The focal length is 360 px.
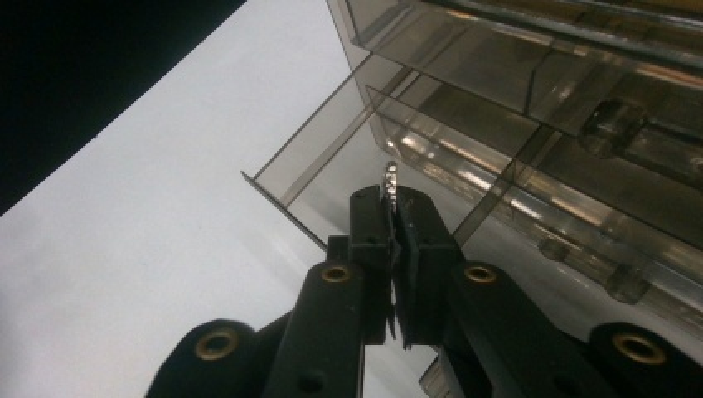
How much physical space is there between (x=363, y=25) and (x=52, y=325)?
24.7 cm

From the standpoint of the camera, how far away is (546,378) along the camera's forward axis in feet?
0.15

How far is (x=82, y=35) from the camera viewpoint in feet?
1.05

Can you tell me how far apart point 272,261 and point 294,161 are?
0.07 meters

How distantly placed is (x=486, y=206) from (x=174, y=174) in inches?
8.60

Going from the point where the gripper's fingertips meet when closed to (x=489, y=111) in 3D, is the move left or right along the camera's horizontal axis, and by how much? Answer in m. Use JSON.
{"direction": "right", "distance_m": 0.043}

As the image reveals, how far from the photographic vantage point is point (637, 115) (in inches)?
3.19

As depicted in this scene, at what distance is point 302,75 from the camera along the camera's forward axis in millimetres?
267

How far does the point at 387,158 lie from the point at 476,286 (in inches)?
5.72

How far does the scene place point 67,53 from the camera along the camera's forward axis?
0.32 meters

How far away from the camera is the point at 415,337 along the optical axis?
80 mm

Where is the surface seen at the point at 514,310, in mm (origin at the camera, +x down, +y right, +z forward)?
(19, 27, 60)

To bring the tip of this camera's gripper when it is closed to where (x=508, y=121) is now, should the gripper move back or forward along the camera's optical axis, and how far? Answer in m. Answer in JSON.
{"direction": "forward", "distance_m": 0.020}

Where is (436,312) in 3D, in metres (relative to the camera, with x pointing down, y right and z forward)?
(0.025, 0.019, 0.078)

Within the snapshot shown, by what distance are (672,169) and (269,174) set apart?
0.12 m

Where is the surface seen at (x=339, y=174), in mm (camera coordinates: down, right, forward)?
(-14, -7, 211)

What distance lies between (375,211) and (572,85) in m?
0.06

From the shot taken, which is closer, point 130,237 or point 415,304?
point 415,304

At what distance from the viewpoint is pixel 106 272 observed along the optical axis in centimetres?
22.5

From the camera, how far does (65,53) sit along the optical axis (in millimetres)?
315

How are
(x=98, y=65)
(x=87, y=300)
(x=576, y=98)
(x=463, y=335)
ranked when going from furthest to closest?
(x=98, y=65)
(x=87, y=300)
(x=576, y=98)
(x=463, y=335)

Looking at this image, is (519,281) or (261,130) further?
(261,130)

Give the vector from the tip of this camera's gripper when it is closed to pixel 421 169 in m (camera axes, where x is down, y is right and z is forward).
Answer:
(-0.022, 0.029, 0.080)

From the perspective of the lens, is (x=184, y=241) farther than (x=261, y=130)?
No

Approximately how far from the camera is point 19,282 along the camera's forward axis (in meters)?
0.24

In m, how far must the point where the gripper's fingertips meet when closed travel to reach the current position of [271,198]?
0.05

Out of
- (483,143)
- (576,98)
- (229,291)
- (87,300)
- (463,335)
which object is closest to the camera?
(463,335)
